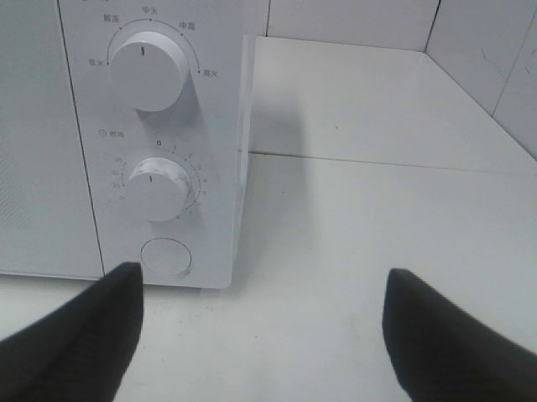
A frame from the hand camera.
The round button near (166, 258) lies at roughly 29.9 centimeters from the camera.
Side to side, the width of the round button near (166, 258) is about 3.5 centimeters.
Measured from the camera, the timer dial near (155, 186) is 24.8 centimeters away.
